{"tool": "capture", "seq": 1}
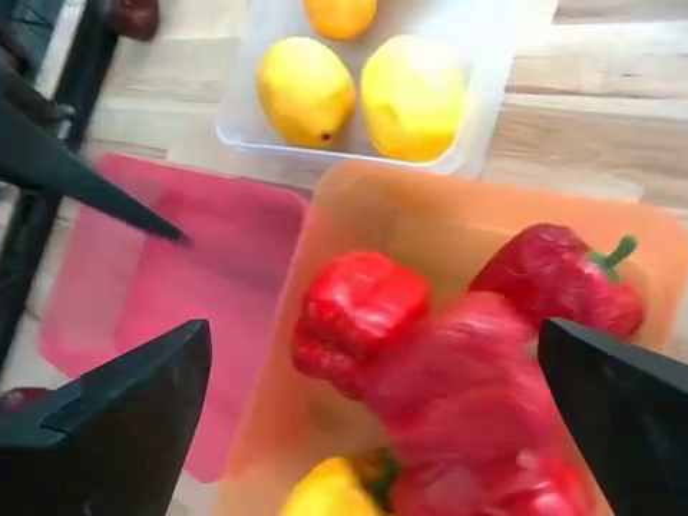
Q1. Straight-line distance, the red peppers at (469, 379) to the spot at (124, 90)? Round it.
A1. 0.53 m

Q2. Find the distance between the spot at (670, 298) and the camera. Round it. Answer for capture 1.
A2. 0.23 m

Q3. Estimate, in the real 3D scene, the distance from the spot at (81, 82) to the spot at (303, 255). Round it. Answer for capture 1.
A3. 0.47 m

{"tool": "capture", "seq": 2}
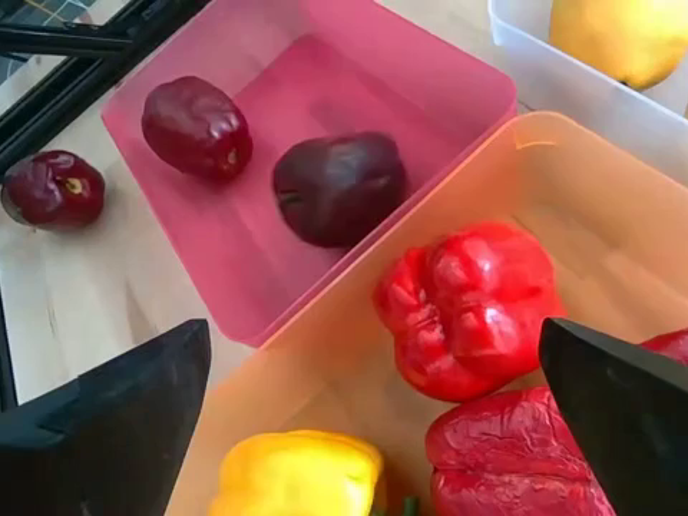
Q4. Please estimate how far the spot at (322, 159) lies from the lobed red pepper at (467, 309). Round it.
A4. 0.13 m

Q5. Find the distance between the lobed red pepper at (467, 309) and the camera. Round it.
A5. 0.17 m

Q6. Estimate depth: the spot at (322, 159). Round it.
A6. 0.26 m

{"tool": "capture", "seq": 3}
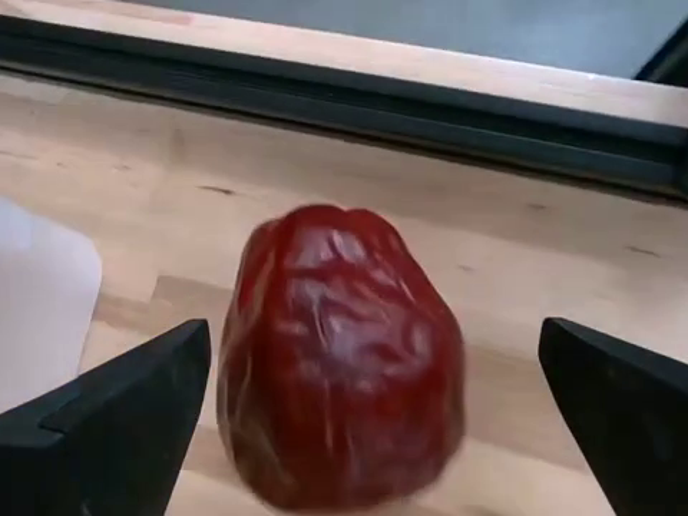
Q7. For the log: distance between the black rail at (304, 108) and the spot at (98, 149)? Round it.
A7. 0.10 m

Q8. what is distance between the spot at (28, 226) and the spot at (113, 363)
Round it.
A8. 0.10 m

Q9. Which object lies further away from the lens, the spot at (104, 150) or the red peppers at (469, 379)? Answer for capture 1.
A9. The spot at (104, 150)

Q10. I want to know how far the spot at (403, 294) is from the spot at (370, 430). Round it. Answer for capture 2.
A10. 0.10 m

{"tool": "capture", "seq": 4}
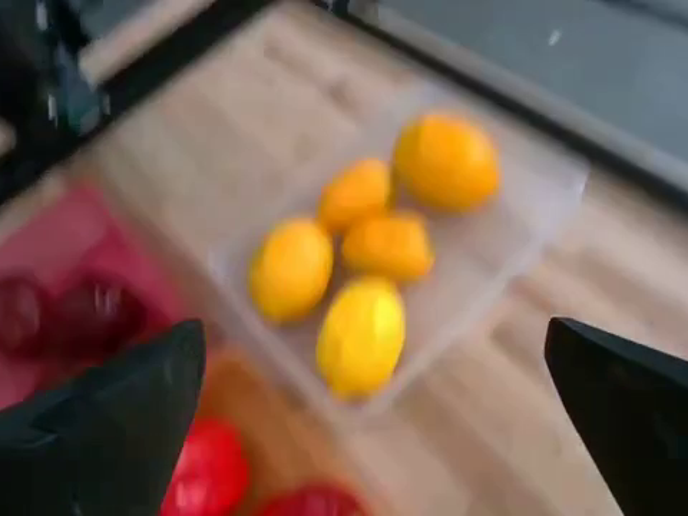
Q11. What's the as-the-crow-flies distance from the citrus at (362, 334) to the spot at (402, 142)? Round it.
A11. 0.18 m

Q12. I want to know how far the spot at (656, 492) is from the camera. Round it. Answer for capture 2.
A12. 0.07 m

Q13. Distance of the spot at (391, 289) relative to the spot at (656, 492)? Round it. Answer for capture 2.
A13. 0.12 m

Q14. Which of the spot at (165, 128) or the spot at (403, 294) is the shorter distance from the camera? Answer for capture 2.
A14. The spot at (403, 294)

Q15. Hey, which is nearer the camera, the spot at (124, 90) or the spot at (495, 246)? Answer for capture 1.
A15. The spot at (495, 246)

